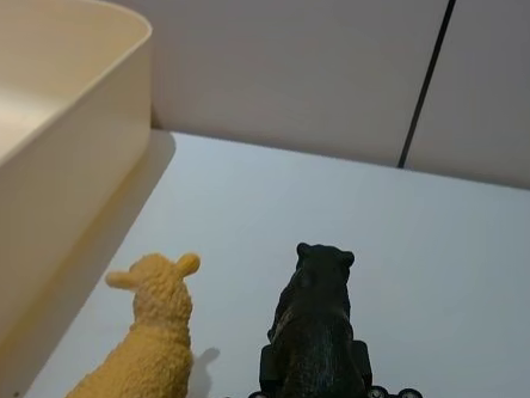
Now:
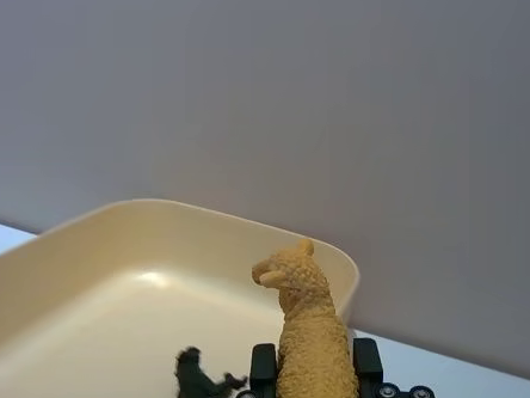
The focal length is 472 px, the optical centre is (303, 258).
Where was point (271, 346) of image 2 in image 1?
moved
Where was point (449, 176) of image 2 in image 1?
out of view
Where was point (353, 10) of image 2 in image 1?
out of view
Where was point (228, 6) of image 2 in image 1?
out of view
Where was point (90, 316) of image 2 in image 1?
out of view
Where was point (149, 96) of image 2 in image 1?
out of view
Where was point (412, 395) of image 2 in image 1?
on the gripper
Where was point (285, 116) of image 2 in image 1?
out of view
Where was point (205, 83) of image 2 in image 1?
out of view
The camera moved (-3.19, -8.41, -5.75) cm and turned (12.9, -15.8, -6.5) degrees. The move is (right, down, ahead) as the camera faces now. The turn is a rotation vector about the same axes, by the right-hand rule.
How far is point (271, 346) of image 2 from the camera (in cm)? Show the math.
Same point in image 1: it moved, so can't triangulate
Depth by eye ≈ 17.2 cm
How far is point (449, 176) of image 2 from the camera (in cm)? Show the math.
Same point in image 1: out of view, so can't triangulate
Depth by eye ≈ 33.0 cm
